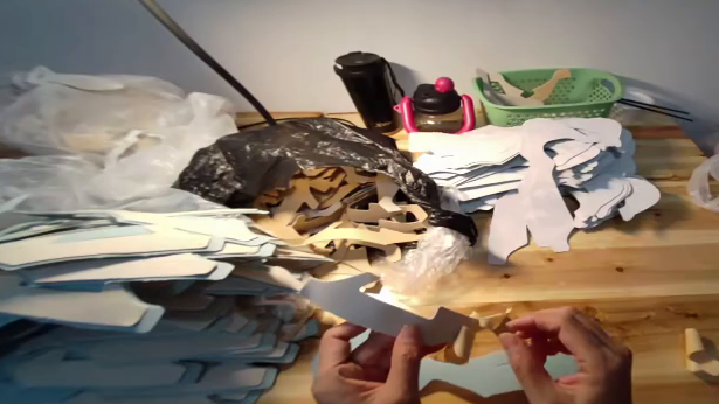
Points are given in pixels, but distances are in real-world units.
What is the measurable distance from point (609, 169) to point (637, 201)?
9.0 cm

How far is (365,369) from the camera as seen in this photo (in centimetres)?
27.3

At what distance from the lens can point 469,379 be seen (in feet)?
1.135

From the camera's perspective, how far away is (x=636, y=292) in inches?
14.36

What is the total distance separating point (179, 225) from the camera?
0.432 meters

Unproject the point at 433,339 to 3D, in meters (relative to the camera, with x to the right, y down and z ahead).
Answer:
(0.052, 0.136, 0.271)

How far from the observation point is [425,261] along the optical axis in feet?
1.452

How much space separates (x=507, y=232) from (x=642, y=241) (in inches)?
7.78

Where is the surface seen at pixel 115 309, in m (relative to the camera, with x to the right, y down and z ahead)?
(-0.171, 0.109, 0.368)

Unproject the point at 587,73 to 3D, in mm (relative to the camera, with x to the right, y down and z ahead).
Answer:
(442, -355, 646)

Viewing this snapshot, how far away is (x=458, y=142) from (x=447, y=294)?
324mm

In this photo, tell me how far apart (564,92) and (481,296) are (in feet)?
2.006

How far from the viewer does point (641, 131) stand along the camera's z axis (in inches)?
24.58

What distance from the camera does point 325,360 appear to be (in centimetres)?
26.6

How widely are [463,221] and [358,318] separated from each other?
0.671ft

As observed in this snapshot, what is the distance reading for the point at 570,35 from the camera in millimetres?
637

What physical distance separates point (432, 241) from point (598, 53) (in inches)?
25.12

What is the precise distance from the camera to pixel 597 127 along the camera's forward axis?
52.2 cm
